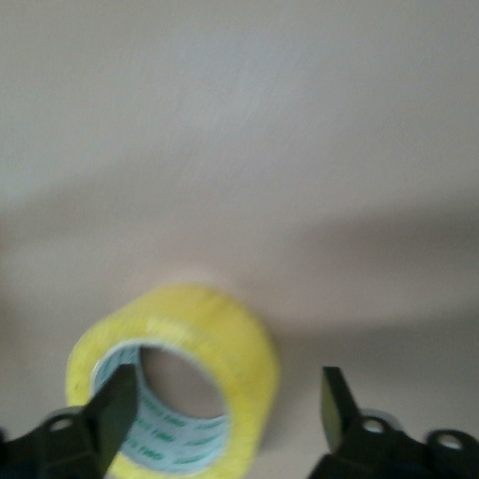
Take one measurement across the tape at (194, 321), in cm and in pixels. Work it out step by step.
Actual span: about 11.4 cm
Edges: (67, 382), (277, 382)
Apparent span = 277 - 67 = 210 px
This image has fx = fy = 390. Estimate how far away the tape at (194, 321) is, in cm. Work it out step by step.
Depth = focal length * actual span / apparent span = 390 * 11.4 / 210 = 21.2 cm
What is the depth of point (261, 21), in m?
0.201
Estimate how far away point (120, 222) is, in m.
0.243
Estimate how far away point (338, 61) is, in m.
0.196
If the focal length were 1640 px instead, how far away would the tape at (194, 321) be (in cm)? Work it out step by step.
Depth = focal length * actual span / apparent span = 1640 * 11.4 / 210 = 89.0 cm
